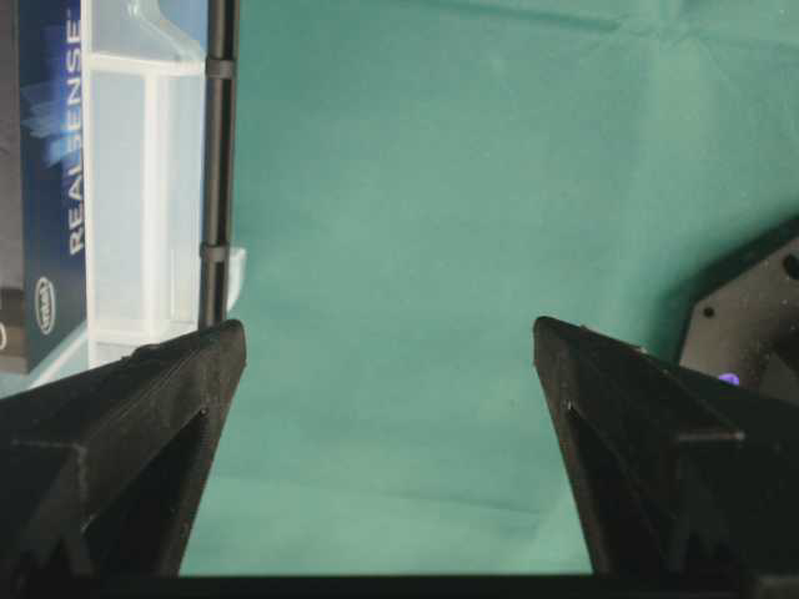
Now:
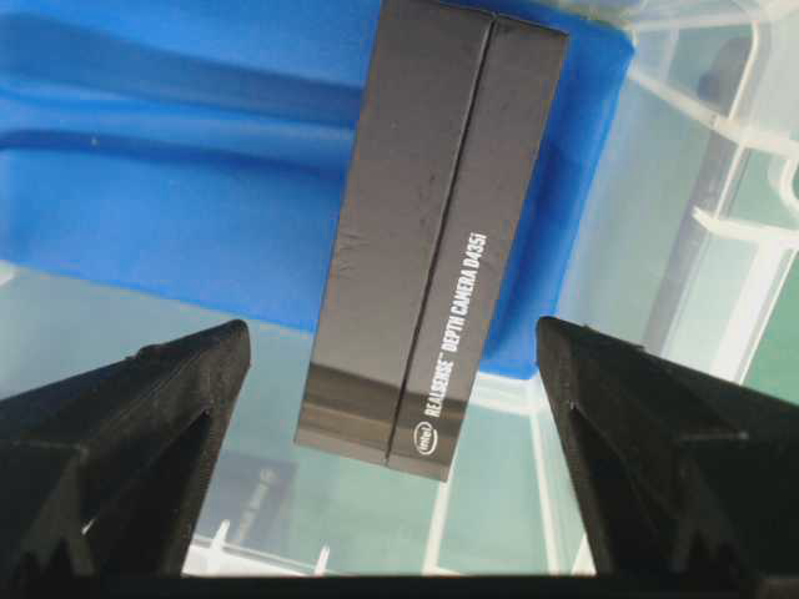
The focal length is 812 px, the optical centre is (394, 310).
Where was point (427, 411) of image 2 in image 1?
out of view
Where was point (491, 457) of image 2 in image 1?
hidden
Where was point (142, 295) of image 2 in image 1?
out of view
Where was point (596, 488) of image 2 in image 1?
on the gripper
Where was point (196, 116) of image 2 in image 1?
out of view
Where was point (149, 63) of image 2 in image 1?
out of view
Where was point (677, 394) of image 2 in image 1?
on the gripper
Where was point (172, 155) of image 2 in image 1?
out of view
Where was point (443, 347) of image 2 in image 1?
out of view
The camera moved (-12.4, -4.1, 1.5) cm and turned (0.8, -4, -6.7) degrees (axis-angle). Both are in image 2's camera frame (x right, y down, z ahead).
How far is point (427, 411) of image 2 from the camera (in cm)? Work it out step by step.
Same point in image 1: out of view, so can't triangulate
Estimated depth ~ 26.0 cm
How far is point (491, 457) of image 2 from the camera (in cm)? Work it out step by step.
Same point in image 1: hidden, so can't triangulate
Estimated depth ~ 34.4 cm
